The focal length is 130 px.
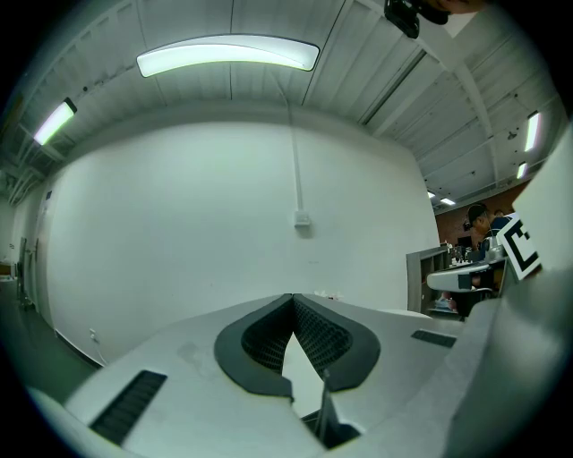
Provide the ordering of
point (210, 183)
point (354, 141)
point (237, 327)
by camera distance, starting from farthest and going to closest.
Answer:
point (354, 141) > point (210, 183) > point (237, 327)

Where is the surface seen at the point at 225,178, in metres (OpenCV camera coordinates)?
(-0.401, -0.319, 0.777)

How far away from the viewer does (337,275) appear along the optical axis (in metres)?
0.795

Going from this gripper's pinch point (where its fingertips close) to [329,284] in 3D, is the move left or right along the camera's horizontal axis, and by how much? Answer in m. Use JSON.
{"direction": "right", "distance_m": 0.237}

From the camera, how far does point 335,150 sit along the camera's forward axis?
1042 millimetres

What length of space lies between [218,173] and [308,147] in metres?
0.714

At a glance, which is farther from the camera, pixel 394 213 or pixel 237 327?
pixel 394 213

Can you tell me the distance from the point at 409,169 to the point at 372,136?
0.667m

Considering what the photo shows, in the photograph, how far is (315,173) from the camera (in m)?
0.932

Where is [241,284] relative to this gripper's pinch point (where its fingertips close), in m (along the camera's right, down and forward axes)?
(-0.261, 0.241, 0.558)

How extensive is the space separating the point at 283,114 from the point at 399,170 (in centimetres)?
142.3

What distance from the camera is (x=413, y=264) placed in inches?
35.09

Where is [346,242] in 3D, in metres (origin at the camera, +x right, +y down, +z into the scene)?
(0.382, 0.094, 0.859)

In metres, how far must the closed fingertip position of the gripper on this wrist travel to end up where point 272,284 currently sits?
0.650

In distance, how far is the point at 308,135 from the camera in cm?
101.7

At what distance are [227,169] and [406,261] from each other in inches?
63.18

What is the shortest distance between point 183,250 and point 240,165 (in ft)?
2.078

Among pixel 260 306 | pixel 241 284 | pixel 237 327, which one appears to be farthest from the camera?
pixel 241 284

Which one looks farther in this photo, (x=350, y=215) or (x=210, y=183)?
(x=350, y=215)

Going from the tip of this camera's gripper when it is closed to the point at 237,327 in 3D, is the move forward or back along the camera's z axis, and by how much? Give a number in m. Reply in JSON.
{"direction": "back", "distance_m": 0.049}

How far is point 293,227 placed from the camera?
31.54 inches

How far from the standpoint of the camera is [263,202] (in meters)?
0.795

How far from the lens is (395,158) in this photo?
50.76 inches

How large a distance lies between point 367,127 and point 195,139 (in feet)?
6.120

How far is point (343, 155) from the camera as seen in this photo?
1.052 meters

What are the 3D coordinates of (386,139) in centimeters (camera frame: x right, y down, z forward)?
(129.9, -120.1, 136.8)

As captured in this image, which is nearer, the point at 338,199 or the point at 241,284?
the point at 241,284
